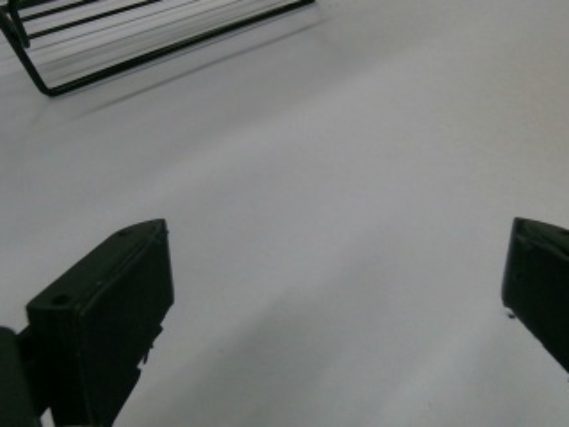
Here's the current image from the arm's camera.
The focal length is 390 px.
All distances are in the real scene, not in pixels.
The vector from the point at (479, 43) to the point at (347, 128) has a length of 14 cm.
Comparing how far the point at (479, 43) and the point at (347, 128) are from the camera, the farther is the point at (479, 43).
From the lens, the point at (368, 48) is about 25 cm away.
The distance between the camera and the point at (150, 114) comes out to 21 cm.
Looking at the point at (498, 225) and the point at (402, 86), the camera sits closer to the point at (498, 225).
